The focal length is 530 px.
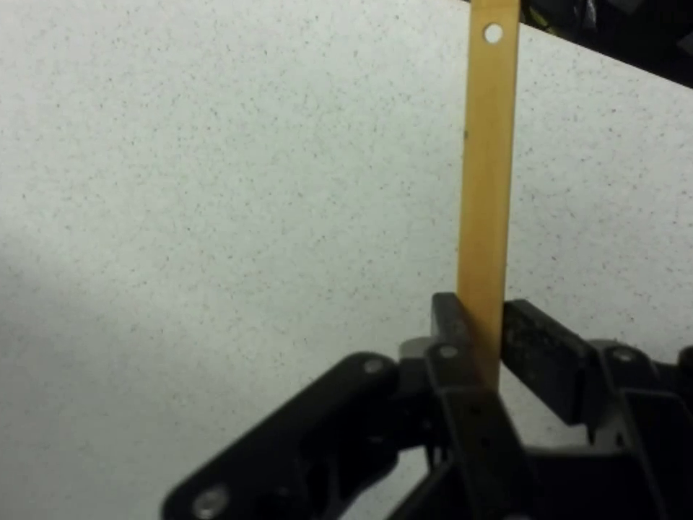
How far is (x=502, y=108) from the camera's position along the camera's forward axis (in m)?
0.145

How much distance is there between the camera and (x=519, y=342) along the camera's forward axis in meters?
0.147

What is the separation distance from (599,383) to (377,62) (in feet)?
0.785

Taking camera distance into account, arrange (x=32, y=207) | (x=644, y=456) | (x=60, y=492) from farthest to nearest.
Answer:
(x=60, y=492) → (x=32, y=207) → (x=644, y=456)

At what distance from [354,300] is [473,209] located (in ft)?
0.586

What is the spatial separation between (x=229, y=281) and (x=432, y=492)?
27.7 cm

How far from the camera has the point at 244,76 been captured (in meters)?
0.320

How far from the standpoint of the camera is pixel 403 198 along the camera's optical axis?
1.004 feet

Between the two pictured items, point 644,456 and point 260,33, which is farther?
point 260,33

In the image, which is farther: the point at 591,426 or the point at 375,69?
the point at 375,69

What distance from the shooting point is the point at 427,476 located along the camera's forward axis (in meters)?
0.092

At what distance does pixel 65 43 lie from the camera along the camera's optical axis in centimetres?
35.1

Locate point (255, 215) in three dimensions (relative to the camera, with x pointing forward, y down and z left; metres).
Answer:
(0.334, -0.028, 0.056)

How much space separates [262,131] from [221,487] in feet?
0.866

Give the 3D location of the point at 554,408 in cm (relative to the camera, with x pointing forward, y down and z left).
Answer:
(12.6, 3.6, -5.1)

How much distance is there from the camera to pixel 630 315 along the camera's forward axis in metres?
0.282

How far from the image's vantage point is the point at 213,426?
14.63 inches

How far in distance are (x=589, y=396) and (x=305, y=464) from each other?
55mm

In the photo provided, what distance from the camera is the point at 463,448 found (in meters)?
0.087

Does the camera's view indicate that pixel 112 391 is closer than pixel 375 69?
No

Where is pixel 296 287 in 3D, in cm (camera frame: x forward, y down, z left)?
(33.5, 1.7, 3.1)

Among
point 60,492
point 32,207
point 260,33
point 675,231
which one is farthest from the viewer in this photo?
point 60,492

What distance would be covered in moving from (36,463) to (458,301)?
0.406 metres
